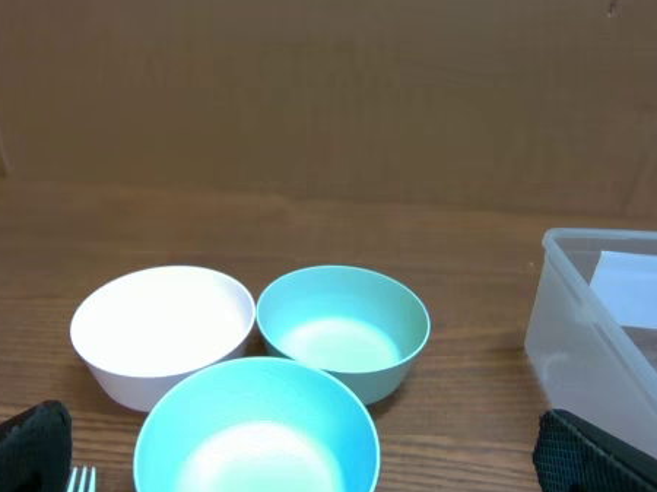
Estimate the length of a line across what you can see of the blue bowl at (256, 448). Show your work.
True span ≈ 11.9 cm
Edges: (137, 438), (377, 438)
Span in pixels = 377 - 137 = 240 px
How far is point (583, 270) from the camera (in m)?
0.341
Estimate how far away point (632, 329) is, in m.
0.368
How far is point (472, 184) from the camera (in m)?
0.600
